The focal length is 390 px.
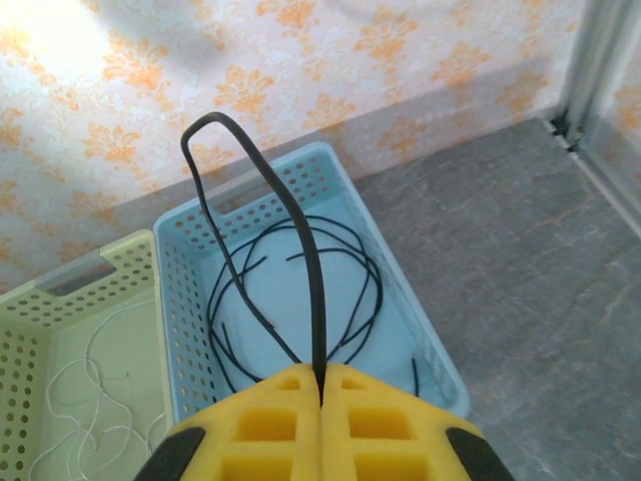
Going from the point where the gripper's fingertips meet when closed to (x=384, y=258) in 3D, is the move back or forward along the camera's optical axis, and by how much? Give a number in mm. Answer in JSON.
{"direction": "forward", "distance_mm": 247}

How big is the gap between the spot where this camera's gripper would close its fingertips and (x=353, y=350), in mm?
290

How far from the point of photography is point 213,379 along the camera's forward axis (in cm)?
37.7

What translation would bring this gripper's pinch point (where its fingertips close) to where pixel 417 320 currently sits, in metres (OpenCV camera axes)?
(0.071, 0.029, 0.208)

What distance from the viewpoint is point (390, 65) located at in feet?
1.260

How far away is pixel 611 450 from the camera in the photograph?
0.286 meters

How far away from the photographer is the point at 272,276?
0.440 metres

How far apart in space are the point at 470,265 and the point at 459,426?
1.142 feet

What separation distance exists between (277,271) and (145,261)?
0.150 metres

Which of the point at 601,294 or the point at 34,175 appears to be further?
the point at 34,175

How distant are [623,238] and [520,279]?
0.102m

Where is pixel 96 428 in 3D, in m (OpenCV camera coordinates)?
(-0.233, 0.196, 0.397)

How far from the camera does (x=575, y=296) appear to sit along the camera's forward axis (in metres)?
0.348

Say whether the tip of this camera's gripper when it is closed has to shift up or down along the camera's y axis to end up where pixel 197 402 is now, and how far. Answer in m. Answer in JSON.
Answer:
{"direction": "down", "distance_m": 0.106}

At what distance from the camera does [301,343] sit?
0.390 m

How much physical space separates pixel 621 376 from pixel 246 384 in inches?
12.65

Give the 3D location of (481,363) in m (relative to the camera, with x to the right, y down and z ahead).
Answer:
(0.137, 0.110, 0.340)

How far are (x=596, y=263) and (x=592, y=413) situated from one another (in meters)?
0.134

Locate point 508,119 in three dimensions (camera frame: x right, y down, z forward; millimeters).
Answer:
(221, -141, 469)

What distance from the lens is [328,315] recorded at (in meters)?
0.398

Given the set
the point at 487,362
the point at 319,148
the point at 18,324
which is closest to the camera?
the point at 487,362

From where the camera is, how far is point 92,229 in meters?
0.471

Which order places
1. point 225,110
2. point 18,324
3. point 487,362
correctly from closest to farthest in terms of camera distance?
point 487,362 → point 225,110 → point 18,324

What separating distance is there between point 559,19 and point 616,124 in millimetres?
137

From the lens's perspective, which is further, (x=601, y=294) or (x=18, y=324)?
(x=18, y=324)

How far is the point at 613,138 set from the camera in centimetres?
43.0

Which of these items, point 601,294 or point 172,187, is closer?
point 601,294
